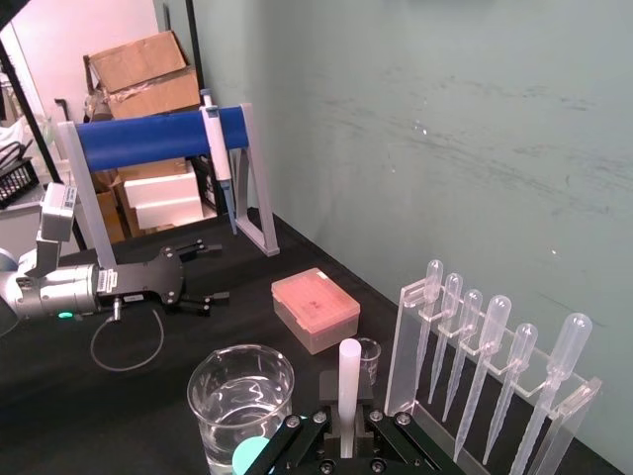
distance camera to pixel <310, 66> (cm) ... 110.5
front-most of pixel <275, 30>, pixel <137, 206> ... pixel <275, 30>
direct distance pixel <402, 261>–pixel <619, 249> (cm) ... 50.0
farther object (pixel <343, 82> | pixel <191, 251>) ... pixel <343, 82>
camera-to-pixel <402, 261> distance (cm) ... 101.4
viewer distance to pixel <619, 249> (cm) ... 57.2
